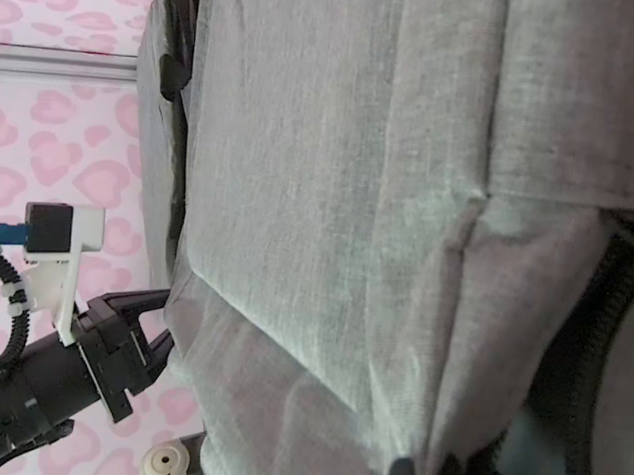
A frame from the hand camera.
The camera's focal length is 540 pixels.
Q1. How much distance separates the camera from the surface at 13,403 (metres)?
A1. 0.41 metres.

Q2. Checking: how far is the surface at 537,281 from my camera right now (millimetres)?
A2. 84 millimetres.

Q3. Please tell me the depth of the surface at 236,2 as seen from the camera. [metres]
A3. 0.33 metres.

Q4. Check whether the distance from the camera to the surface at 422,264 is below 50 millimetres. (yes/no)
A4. No.

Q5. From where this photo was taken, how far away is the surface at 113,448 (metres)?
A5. 0.89 metres.

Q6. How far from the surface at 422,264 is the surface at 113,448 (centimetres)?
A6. 88 centimetres.

